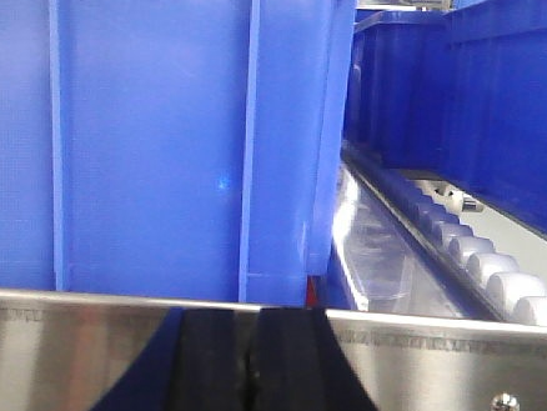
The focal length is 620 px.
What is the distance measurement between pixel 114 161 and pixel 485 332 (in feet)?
0.47

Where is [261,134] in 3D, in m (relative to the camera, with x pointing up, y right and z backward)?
(0.026, -0.004, -0.224)

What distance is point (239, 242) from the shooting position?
238 mm

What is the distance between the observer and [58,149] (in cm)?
21.8

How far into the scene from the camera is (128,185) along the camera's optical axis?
0.23 m

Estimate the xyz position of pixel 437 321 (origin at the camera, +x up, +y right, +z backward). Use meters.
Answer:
(-0.041, 0.057, -0.225)

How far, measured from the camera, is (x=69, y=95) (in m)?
0.21

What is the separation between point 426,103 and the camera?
0.68 metres

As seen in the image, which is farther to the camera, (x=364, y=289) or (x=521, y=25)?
(x=521, y=25)

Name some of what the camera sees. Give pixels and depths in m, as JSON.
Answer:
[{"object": "brushed steel shelf rail", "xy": [1, 389], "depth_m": 0.218}]

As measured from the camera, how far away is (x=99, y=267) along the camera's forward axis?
0.24m

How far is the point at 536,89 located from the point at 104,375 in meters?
0.35

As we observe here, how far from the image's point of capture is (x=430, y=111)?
0.67m

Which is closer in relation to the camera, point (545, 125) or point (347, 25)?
point (347, 25)

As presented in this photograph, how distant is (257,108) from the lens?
0.22 meters

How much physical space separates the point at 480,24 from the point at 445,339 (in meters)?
0.39

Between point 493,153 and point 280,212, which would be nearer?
point 280,212

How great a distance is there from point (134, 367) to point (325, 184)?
0.522 ft
